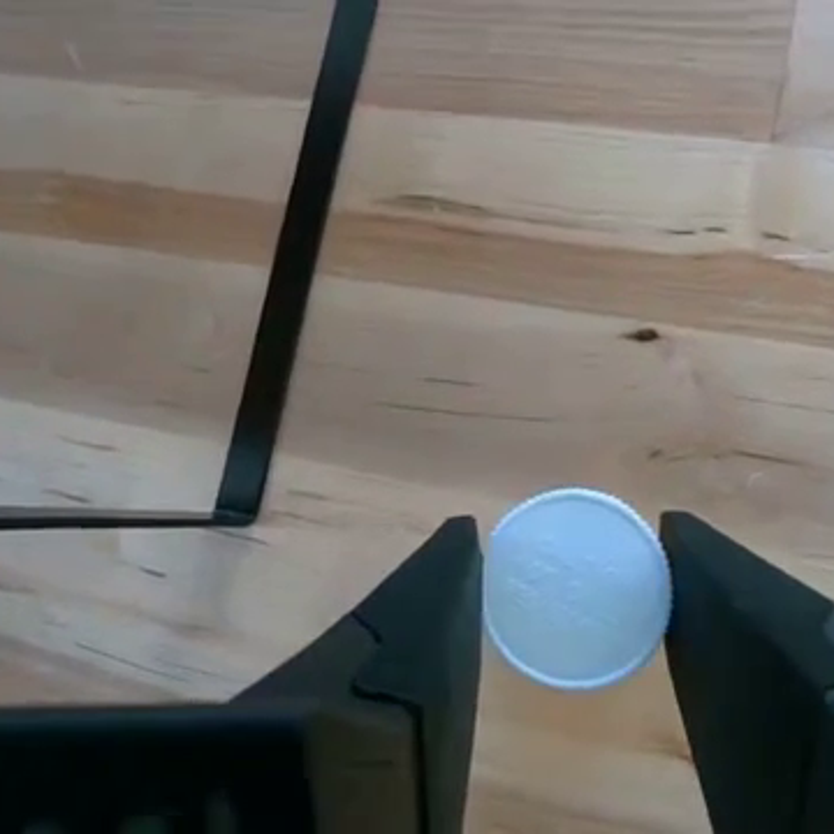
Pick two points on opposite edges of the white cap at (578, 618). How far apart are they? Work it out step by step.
Actual size ~ 2.5 cm
Endpoints: (578, 489), (578, 689)
Size in pixels = 689 - 489 = 200 px
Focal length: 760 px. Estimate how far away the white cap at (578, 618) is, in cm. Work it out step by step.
Depth = focal length * actual size / size in pixels = 760 * 2.5 / 200 = 9.5 cm
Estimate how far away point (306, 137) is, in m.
0.187
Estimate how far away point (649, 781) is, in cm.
15.2
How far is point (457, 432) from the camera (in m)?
0.170
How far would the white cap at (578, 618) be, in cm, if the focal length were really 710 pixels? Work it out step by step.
Depth = focal length * actual size / size in pixels = 710 * 2.5 / 200 = 8.9 cm
